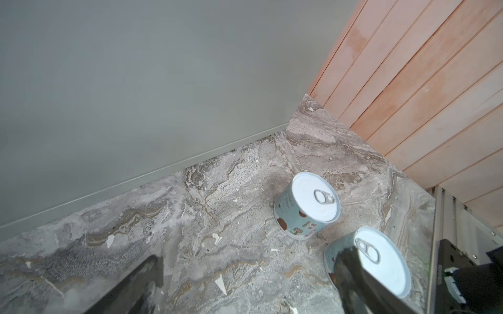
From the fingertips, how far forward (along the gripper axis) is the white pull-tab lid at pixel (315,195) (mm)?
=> About 137 mm along the axis.
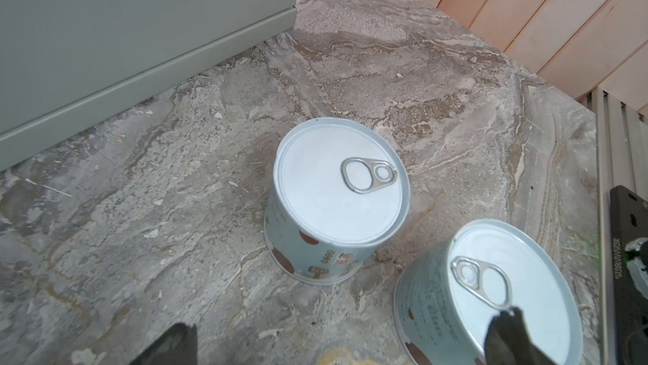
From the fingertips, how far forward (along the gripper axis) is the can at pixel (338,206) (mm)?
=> About 63 mm along the axis.
